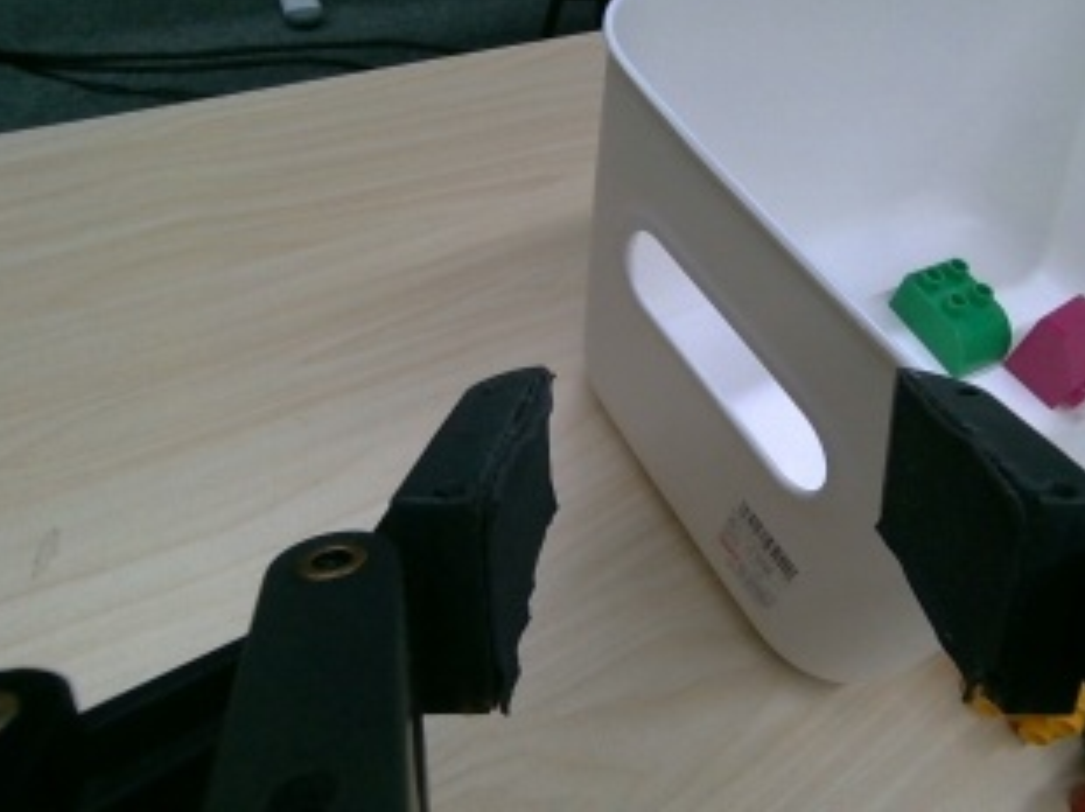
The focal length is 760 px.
Prompt: Quick check: is the green brick at pixel (953, 316) less than 3.9 centimetres wide? (Y/N)
Response: N

Prompt: which direction does the green brick at pixel (953, 316) have to move sideways to be centered in the pic?
Response: left

